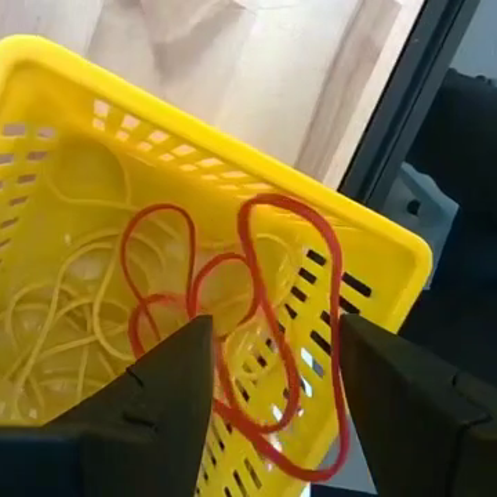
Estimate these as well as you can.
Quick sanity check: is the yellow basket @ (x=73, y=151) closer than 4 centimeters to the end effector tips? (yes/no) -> No
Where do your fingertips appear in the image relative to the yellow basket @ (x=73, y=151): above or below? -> Below
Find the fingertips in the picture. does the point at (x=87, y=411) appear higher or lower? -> Lower
